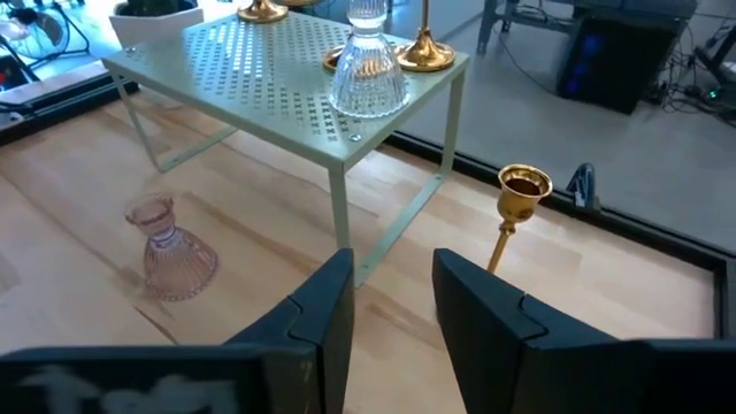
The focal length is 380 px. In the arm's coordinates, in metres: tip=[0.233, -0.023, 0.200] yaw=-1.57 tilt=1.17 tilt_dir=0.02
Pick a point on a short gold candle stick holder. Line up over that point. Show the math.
Short gold candle stick holder: at (426, 55)
Going straight down, the gripper lands: below the picture
Error right in the picture: about 0.045 m
Error up in the picture: about 0.304 m
Picture right, in the arm's axes = (cos(yaw), sin(yaw)) = (cos(-1.57), sin(-1.57)) = (0.001, -1.000)
Picture up, in the arm's axes = (-sin(yaw), cos(yaw)) = (1.000, 0.001)
Move = error right * picture right + error up * picture up = 0.045 * (0.001, -1.000) + 0.304 * (1.000, 0.001) = (0.304, -0.045) m
New position = tip + move = (0.233, -0.023) + (0.304, -0.045) = (0.537, -0.068) m
Distance to move = sqrt(0.304^2 + (-0.045)^2) = 0.307 m
Lined up to begin with (within 0.02 m)? 0.307 >= 0.02, so no
